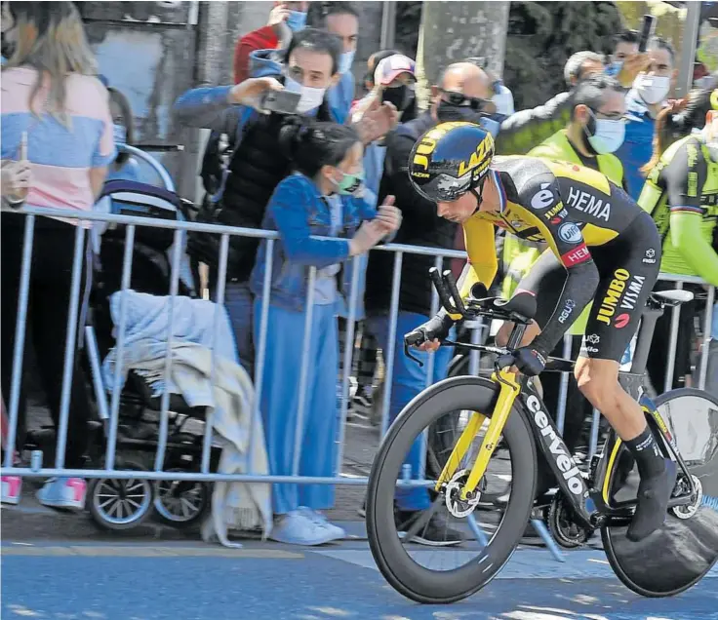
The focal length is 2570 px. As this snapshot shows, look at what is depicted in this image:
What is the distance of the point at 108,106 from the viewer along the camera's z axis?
11.8 meters

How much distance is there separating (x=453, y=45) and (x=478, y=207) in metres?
6.38

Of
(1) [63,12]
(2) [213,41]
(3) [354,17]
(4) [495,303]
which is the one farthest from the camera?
(2) [213,41]

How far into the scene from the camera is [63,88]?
1127 cm

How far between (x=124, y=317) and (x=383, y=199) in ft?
6.47

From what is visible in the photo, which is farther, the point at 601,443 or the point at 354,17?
the point at 354,17

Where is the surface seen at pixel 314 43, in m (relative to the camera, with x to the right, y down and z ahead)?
(-0.21, -1.29, 12.42)

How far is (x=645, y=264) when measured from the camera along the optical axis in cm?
1014

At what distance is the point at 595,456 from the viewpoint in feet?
35.2

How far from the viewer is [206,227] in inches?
440

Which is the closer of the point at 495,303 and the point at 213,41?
the point at 495,303

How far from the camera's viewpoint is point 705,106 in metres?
14.4

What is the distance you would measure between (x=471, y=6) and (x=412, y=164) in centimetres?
651

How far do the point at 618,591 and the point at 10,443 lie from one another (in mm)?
2660

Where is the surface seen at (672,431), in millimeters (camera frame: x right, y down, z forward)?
(1336, 517, 10945)

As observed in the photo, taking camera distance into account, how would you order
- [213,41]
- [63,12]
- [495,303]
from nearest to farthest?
[495,303] < [63,12] < [213,41]

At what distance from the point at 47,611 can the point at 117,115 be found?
7842 mm

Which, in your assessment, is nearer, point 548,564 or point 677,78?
point 548,564

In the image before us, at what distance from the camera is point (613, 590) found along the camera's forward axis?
1076 cm

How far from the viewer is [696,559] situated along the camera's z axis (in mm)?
10797

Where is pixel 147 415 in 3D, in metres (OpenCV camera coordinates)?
(-1.00, 0.50, 12.19)

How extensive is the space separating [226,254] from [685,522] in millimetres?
2326

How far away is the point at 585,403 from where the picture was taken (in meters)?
13.0
